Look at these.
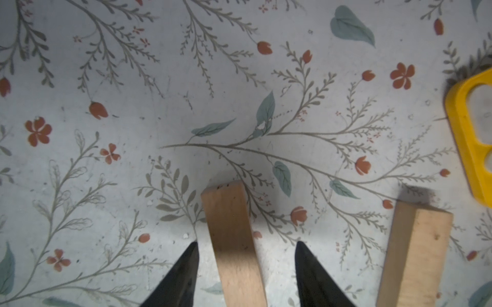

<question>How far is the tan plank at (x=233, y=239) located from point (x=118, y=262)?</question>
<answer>about 82 mm</answer>
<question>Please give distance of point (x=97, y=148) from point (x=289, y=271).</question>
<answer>about 149 mm</answer>
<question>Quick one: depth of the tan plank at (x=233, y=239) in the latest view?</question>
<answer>about 103 mm</answer>
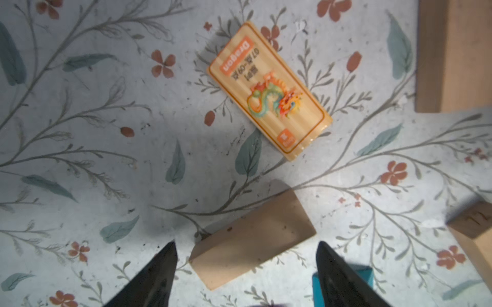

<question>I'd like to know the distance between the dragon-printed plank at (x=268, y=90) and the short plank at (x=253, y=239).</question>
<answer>about 78 mm</answer>
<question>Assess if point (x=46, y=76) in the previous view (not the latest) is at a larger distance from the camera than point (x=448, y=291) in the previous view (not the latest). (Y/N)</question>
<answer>N</answer>
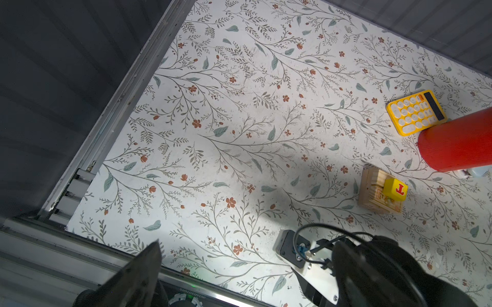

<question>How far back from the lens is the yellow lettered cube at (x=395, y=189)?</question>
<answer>about 317 mm</answer>
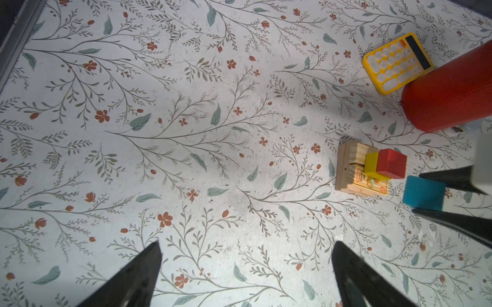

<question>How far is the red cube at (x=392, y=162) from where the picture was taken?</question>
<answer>about 228 mm</answer>
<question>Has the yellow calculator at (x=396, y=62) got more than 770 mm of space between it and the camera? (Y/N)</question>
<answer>N</answer>
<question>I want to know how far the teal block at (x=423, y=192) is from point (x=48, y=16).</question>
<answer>about 531 mm</answer>
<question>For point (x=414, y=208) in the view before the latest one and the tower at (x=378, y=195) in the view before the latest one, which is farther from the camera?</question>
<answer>point (x=414, y=208) in the view before the latest one</answer>
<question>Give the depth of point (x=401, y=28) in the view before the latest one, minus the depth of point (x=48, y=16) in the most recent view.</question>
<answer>253 mm</answer>
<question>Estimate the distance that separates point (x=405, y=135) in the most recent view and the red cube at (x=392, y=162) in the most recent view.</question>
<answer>about 165 mm</answer>
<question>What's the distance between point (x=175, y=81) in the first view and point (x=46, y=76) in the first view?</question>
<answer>about 78 mm</answer>
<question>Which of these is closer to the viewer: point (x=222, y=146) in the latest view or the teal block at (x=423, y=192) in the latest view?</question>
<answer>the teal block at (x=423, y=192) in the latest view</answer>
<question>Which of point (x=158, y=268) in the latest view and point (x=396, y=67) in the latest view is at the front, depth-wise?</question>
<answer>point (x=158, y=268) in the latest view</answer>
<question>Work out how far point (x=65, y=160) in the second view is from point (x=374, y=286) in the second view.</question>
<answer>about 220 mm</answer>
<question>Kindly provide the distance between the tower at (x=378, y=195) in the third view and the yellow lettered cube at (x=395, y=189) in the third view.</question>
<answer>about 27 mm</answer>
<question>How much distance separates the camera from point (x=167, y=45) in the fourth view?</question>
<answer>about 281 mm</answer>
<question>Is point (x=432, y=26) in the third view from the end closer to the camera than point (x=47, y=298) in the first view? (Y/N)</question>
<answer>Y</answer>
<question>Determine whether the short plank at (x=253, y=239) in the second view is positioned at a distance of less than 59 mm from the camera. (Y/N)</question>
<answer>N</answer>
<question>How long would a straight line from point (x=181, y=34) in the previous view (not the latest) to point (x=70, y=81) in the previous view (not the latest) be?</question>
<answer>about 233 mm</answer>
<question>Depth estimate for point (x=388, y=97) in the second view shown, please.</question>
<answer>about 96 mm</answer>
